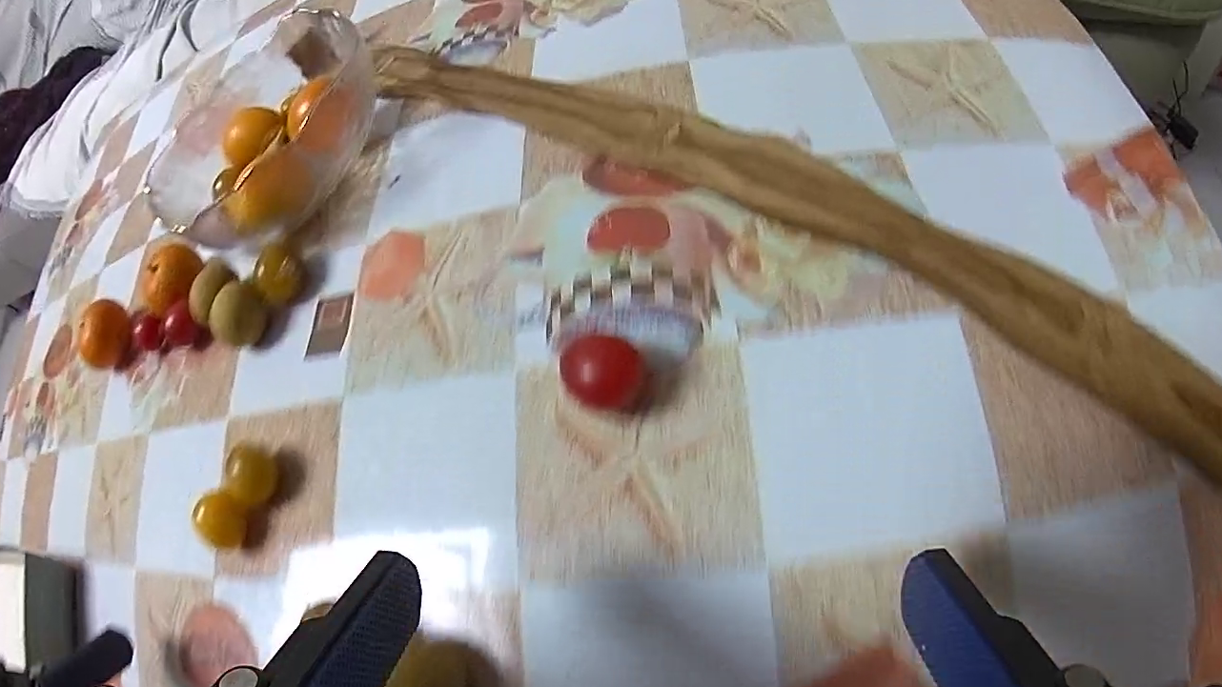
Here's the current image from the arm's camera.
A gripper closing on the lone tomato needs an opening of about 24mm.
The camera is separated from the lone tomato by 148mm.
